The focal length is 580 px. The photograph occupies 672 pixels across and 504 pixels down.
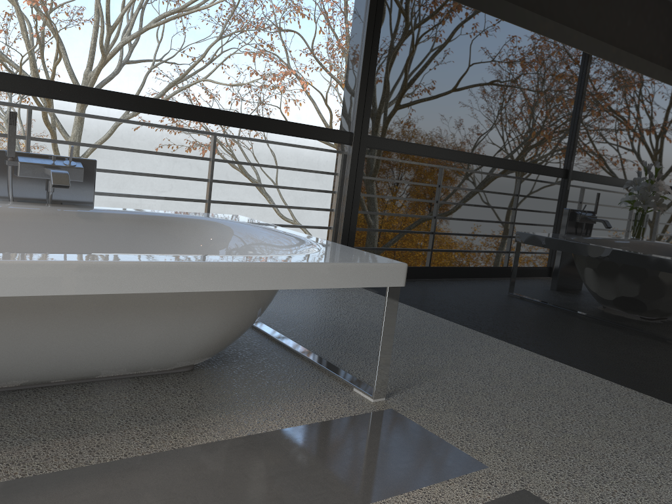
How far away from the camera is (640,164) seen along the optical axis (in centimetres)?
256

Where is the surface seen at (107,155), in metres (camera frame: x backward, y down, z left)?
(-4.68, -0.73, 1.84)

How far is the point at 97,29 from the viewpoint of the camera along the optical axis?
15.2m

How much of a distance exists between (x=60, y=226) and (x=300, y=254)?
113 centimetres

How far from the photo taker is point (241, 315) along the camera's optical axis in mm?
2018

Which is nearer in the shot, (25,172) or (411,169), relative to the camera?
(25,172)

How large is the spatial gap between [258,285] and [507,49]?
86.3 inches

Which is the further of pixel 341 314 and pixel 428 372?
pixel 341 314

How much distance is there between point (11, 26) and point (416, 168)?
320cm

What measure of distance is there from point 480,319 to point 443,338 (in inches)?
13.7

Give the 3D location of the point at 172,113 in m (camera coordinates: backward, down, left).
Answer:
(-3.39, -0.77, 0.95)

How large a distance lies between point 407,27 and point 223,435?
3.00 m

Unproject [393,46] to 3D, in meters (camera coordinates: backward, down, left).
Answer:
(-3.91, -1.34, -0.39)

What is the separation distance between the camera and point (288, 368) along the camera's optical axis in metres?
2.31

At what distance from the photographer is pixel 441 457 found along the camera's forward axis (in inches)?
67.4

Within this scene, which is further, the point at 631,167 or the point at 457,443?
the point at 631,167

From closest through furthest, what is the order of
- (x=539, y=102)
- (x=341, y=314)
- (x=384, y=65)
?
(x=539, y=102)
(x=341, y=314)
(x=384, y=65)

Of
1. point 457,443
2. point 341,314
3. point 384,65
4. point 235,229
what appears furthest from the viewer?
point 384,65

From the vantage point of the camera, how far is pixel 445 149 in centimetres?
351

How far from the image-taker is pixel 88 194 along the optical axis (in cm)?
269

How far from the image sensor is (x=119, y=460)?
1.49 metres

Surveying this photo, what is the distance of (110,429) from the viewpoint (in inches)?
64.7

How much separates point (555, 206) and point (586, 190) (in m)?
0.18
